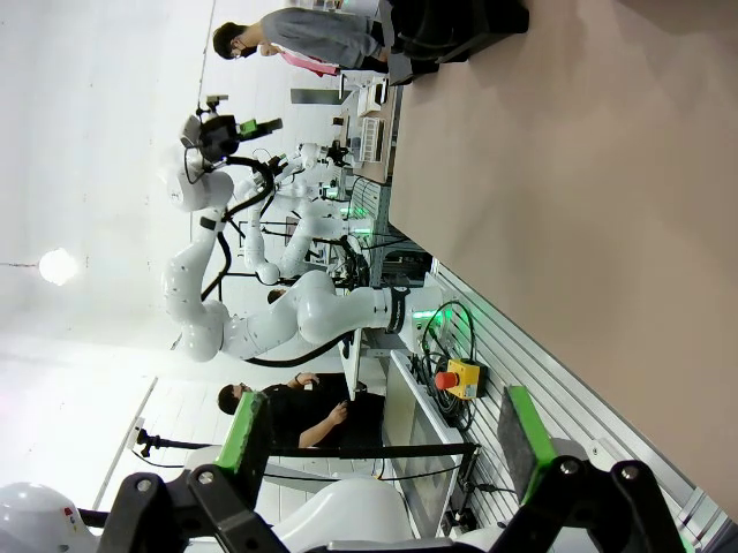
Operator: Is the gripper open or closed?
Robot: The gripper is open, with a wide gap between its fingers.
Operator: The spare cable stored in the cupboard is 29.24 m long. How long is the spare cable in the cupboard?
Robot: 29.24 m
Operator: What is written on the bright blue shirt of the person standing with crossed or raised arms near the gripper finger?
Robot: The shirt of the person near the gripper finger is black, not bright blue.
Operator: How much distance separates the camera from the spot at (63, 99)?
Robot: roughly 3.89 metres
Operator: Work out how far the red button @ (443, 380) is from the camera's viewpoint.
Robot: roughly 0.86 metres
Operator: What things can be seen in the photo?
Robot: White robot arms, people, a brown tabletop, cables, an emergency stop button, gripper fingers
